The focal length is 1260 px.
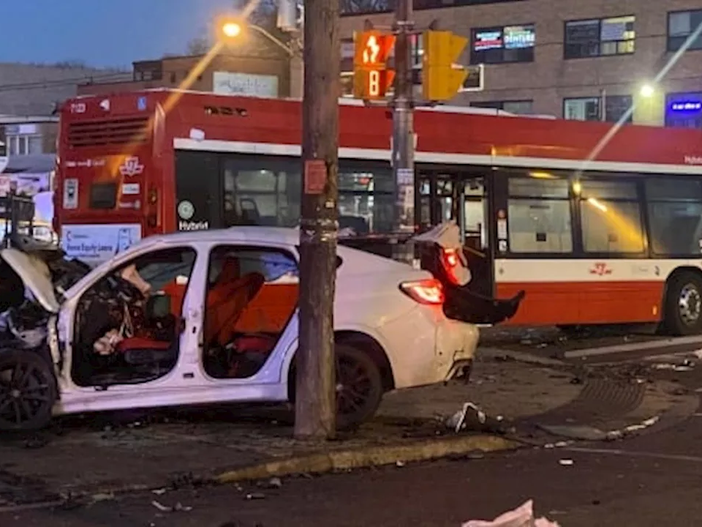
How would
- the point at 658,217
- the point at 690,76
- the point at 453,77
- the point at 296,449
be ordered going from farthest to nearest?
the point at 690,76, the point at 658,217, the point at 453,77, the point at 296,449

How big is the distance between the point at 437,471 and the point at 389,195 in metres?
8.69

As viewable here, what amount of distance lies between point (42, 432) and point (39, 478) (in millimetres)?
1711

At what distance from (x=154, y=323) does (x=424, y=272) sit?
235 cm

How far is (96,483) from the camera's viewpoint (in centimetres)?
823

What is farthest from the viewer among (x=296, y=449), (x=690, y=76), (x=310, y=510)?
(x=690, y=76)

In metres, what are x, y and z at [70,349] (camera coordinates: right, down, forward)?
(-2.24, 0.68, 10.07)

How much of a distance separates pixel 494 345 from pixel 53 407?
1016cm

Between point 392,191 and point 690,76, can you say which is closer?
point 392,191

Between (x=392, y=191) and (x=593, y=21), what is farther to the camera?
(x=593, y=21)

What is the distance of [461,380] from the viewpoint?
11026 mm

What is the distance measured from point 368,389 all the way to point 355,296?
78 cm

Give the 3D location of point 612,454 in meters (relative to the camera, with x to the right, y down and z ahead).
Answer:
(2.09, 1.53, 10.05)

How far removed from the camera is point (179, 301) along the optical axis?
10.6 m

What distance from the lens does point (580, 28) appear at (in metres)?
53.0

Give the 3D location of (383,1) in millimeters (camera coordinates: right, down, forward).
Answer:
(1545, -12442, 59867)

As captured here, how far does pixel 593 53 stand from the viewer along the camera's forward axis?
172 feet

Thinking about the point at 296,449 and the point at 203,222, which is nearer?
the point at 296,449

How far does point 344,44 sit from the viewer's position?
1859 cm

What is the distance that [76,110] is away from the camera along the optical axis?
16.6m

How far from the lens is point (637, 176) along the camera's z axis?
20.3m

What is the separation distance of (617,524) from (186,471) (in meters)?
2.96

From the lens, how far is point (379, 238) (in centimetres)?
1473
